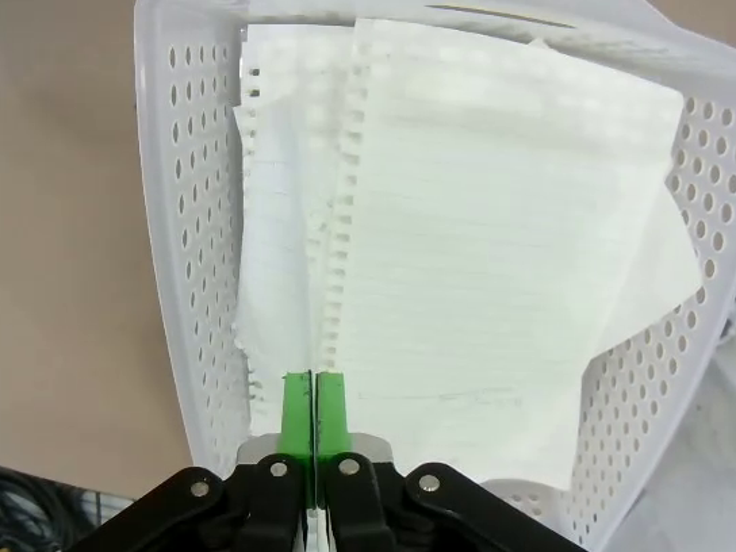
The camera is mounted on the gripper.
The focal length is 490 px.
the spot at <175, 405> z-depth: 26.5 cm
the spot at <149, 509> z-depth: 8.5 cm
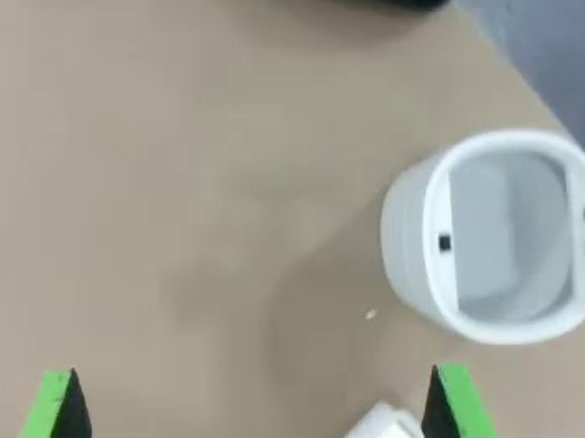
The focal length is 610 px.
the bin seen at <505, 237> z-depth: 47.4 cm
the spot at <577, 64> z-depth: 138.6 cm
